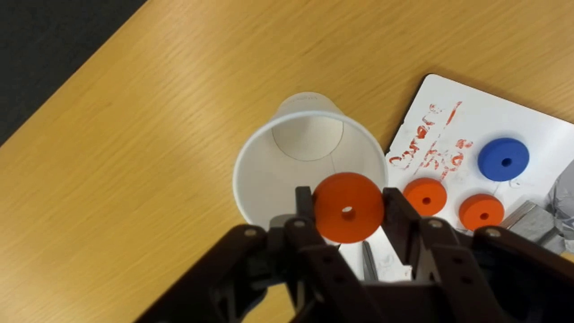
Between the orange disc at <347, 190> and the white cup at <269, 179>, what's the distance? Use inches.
That's roughly 3.5 inches.
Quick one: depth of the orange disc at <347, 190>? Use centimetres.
Depth: 16.1 centimetres.
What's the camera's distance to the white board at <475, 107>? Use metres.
0.264 metres, roughly.
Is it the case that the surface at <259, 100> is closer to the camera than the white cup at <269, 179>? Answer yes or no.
No
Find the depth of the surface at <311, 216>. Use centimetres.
I'd estimate 13.5 centimetres.
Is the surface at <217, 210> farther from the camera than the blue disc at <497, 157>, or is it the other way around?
Farther: the surface at <217, 210>
